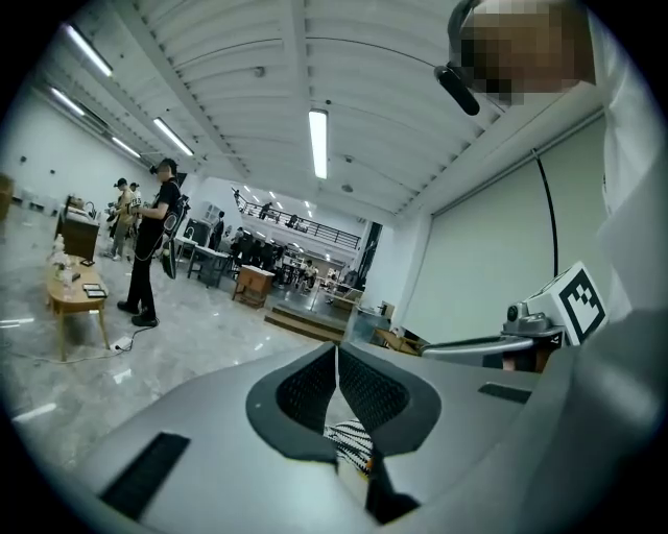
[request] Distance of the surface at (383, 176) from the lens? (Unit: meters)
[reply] The distance from the camera to the surface at (383, 176) is 2.241 m.
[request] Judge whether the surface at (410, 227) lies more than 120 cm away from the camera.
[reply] yes
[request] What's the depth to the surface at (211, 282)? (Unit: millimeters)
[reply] The surface at (211, 282) lies at roughly 2993 mm from the camera.
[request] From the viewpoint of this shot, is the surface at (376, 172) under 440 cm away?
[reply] yes
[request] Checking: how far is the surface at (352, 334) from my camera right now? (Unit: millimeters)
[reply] The surface at (352, 334) is at a depth of 2072 mm.
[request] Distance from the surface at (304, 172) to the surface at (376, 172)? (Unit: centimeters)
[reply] As the crow flies, the surface at (376, 172) to the surface at (304, 172) is 140.7 cm.
